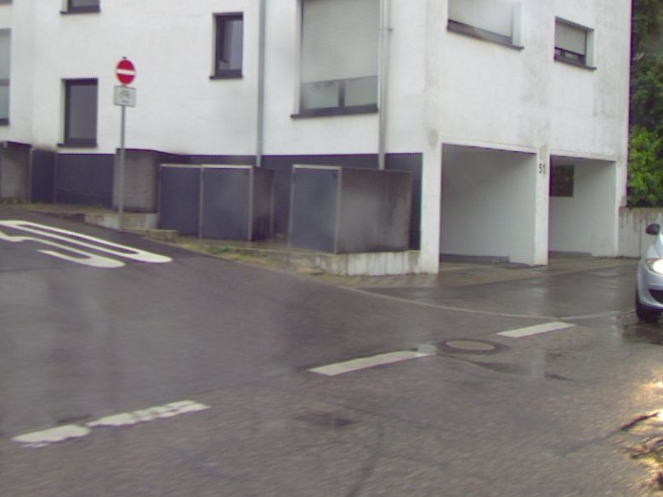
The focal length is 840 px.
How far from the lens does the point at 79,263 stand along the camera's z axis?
34.0 ft

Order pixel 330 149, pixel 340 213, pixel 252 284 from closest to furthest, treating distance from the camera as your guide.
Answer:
pixel 252 284, pixel 340 213, pixel 330 149

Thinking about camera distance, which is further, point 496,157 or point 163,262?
point 496,157

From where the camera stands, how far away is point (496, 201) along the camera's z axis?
60.1 feet

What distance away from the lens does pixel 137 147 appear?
577 inches

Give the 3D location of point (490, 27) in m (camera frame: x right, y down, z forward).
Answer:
(2.87, -3.97, 16.41)

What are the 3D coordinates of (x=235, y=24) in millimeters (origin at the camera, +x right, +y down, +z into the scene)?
(-2282, -5160, 19924)

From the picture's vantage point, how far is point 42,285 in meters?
8.87

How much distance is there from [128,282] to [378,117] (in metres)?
6.66

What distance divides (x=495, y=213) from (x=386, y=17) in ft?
17.2

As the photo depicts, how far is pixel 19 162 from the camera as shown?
53.2 ft

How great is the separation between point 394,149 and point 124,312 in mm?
7577

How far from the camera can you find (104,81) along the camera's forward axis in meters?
17.2

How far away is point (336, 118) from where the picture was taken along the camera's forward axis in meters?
15.6

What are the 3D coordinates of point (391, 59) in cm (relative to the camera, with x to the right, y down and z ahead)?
(99, -310, 1471)

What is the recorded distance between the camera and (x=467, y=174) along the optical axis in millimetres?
18664

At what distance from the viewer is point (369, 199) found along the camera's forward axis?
1318 cm

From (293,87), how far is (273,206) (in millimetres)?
2242

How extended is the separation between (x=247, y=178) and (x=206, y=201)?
810mm

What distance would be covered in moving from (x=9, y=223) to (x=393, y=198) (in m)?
6.19

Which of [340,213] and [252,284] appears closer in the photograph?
[252,284]

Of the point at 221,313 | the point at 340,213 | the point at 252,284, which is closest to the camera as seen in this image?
the point at 221,313

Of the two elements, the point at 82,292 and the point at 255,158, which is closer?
the point at 82,292
